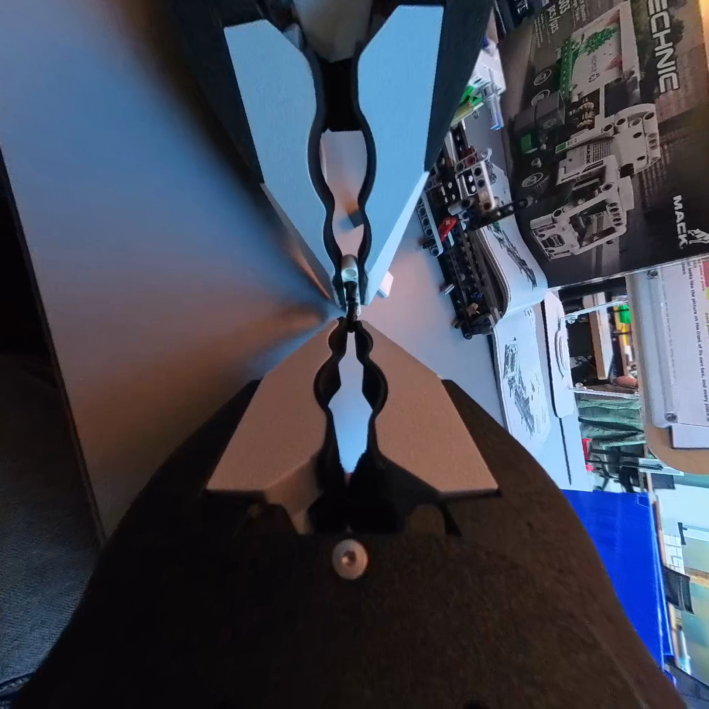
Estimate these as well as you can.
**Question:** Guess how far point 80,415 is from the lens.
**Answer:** 8.3 cm.

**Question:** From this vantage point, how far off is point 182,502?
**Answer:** 6.2 cm.

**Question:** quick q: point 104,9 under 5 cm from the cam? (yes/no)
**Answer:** No.

